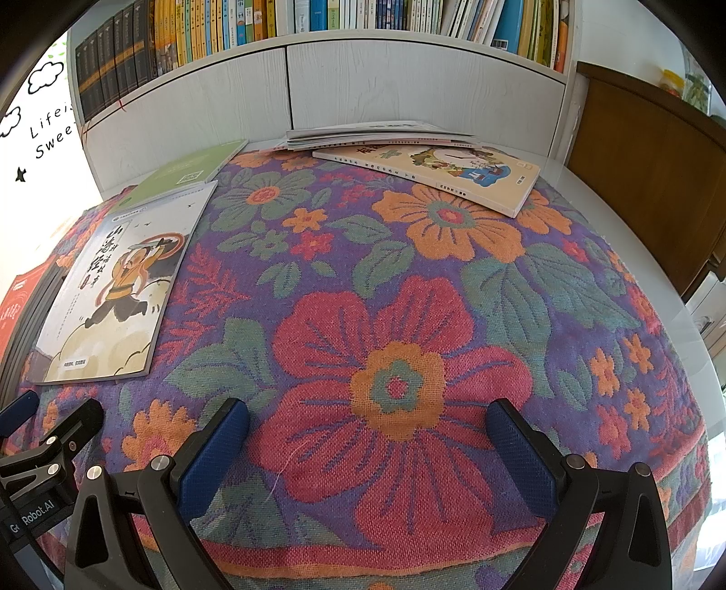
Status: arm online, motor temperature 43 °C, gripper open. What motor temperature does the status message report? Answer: 43 °C
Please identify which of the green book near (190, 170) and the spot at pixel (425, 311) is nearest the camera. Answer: the spot at pixel (425, 311)
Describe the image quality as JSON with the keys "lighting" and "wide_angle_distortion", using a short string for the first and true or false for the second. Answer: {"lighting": "bright", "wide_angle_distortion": true}
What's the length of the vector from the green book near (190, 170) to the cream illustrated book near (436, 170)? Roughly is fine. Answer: about 30cm
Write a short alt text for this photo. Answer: Robot grippers reach over a table with a colourful floral cloth, illustrated books around its edges and a bookshelf behind.
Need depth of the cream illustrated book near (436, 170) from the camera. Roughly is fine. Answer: about 23cm
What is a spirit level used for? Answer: It is used to check whether a surface is perfectly horizontal or vertical.
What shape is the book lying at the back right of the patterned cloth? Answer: It is rectangular.
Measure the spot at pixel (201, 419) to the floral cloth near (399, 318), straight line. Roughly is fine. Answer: about 10cm
